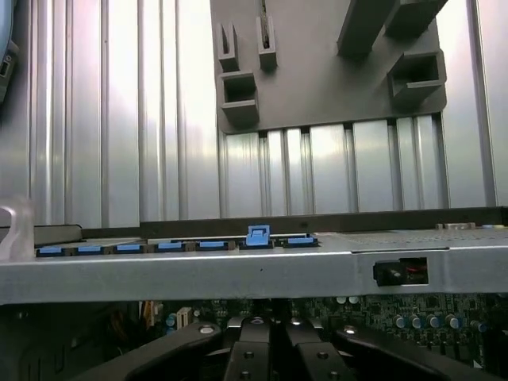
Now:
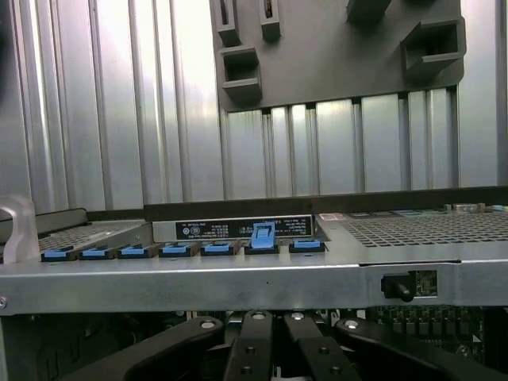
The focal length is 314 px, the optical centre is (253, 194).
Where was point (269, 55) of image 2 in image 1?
[266, 83]
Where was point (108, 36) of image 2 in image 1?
[117, 65]
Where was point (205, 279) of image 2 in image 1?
[199, 266]
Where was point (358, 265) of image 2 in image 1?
[350, 252]
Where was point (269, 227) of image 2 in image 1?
[264, 229]
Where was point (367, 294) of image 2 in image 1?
[360, 282]
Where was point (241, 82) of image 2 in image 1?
[239, 104]
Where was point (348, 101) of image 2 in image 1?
[340, 126]
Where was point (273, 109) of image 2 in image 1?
[269, 133]
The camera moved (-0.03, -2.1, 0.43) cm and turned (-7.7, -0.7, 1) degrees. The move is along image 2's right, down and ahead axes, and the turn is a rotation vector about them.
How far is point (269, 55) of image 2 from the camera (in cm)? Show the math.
In image 1: (266, 83)
Lens distortion: small
Without the rotation = (266, 83) rotated by (7.7, 0.7, -1) degrees = (268, 33)
Parallax in y = 33 − 55 = -22 px
Pixels from centre = 33 − 194 = -161 px
Depth = (focal length × move down − pixels from centre × move ahead) / parallax = (314 × (-2.1) − (-161) × 0.43) / (-22) = (-659.4 − (-69.23)) / (-22) = -590.17 / (-22) = 26.8 cm
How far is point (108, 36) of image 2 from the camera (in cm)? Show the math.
In image 1: (117, 65)
Lens distortion: small
Without the rotation = (117, 65) rotated by (7.7, 0.7, -1) degrees = (110, 16)
Parallax in y = 16 − 36 = -20 px
Pixels from centre = 16 − 194 = -178 px
Depth = (focal length × move down − pixels from centre × move ahead) / parallax = (314 × (-2.1) − (-178) × 0.43) / (-20) = (-659.4 − (-76.54)) / (-20) = -582.86 / (-20) = 29.1 cm
